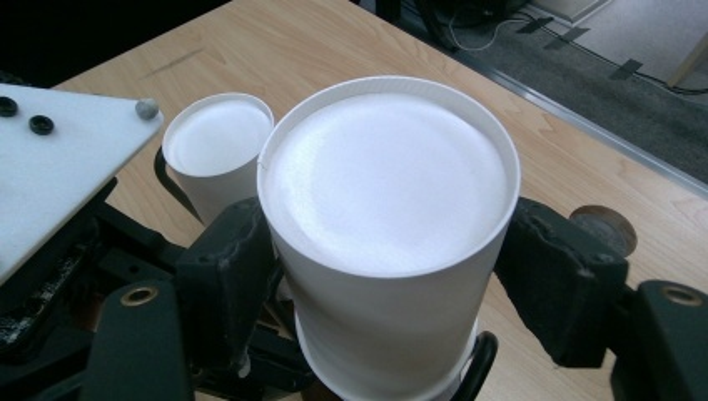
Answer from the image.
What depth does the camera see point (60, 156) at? About 3.1 inches.
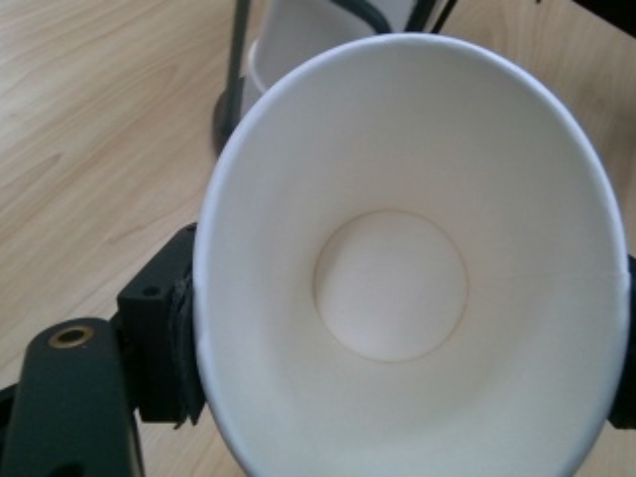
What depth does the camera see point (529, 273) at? About 3.4 inches.
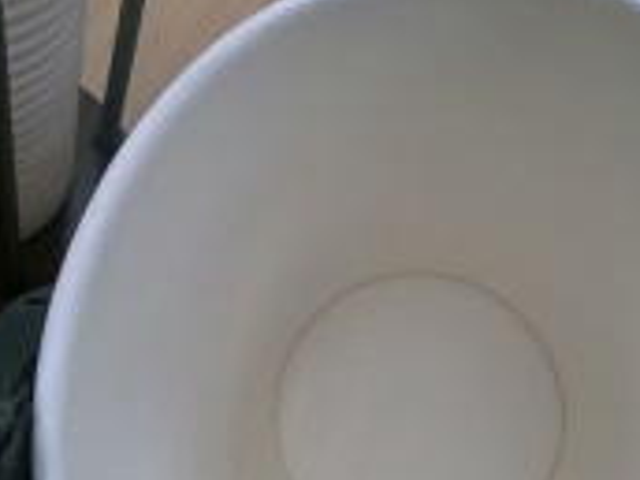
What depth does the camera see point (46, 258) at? About 9.6 inches.
